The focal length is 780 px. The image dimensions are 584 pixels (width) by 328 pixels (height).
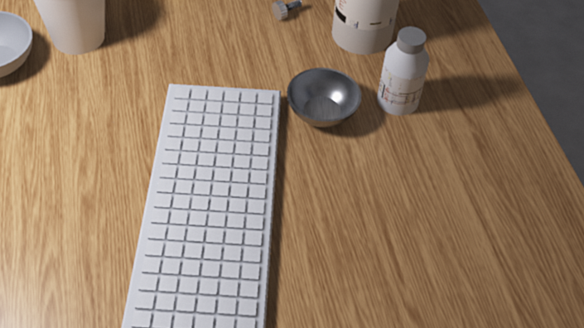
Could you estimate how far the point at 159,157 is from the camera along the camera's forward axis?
2.711 ft

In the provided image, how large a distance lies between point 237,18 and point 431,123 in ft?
0.941

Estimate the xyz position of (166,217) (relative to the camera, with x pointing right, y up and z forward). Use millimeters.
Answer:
(-126, -53, 775)

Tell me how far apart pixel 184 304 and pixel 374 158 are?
273 mm

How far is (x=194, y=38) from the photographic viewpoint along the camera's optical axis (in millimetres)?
966

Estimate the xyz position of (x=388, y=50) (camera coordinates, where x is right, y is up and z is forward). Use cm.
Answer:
(10.6, 12.5, 86.1)

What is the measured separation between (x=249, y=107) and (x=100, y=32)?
216 millimetres

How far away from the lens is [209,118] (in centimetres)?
86.1

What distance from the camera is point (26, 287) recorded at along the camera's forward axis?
737 millimetres

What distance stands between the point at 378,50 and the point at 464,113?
0.443 feet

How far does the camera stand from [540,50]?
2.135m

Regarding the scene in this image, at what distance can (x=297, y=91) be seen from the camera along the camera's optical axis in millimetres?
896

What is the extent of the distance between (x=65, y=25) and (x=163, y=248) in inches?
12.24

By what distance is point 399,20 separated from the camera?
39.61 inches

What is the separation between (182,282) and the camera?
73.1 centimetres

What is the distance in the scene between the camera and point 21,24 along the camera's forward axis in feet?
3.025

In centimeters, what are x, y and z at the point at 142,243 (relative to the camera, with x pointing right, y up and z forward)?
(-14.6, -7.7, 75.9)
